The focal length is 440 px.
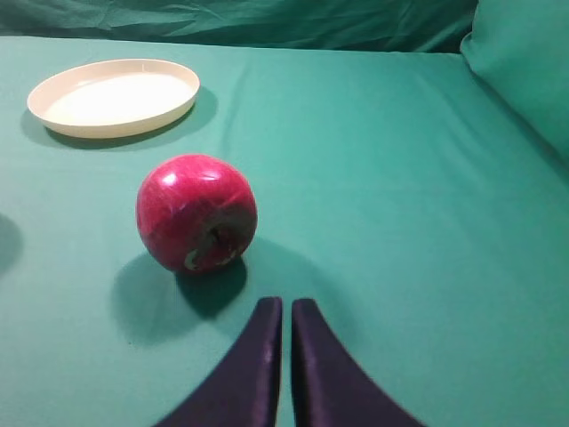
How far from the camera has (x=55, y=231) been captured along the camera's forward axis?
13.62 inches

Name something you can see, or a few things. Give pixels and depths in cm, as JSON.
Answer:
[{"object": "pale-yellow plate", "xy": [115, 95], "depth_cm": 52.9}, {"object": "apple", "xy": [196, 224], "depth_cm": 26.5}]

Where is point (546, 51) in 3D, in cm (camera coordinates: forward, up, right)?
(43.3, 15.2, 25.7)

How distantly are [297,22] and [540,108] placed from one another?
0.389 m

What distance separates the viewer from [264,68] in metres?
0.604

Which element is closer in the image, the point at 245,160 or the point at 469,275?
the point at 469,275

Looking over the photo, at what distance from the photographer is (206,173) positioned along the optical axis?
27.2cm

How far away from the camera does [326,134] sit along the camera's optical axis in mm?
467

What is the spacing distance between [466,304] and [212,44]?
59.3cm

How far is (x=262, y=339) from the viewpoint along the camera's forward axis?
0.305 ft

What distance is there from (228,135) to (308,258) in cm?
19.5

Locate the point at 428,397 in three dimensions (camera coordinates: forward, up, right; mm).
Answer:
(244, -105, 80)

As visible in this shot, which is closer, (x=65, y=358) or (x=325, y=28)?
(x=65, y=358)

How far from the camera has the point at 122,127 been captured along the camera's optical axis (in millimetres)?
448

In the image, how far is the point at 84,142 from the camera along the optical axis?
1.475 feet

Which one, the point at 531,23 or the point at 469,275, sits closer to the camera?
the point at 469,275

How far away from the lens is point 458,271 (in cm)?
31.6

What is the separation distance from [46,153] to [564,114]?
48.9 centimetres
